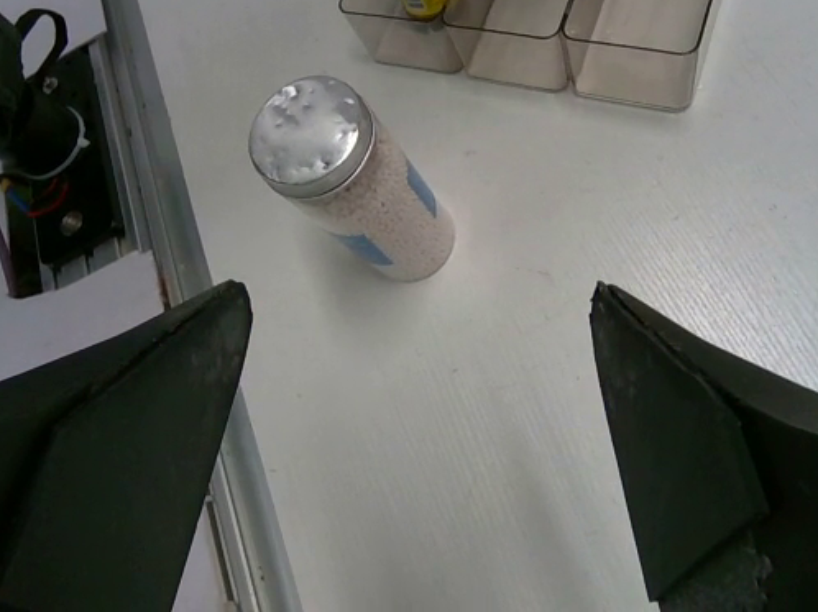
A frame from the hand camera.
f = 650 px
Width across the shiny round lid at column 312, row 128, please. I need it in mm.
The shiny round lid at column 312, row 128 measures 57 mm across.
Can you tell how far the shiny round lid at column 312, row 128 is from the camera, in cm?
The shiny round lid at column 312, row 128 has a depth from the camera of 28.8 cm.
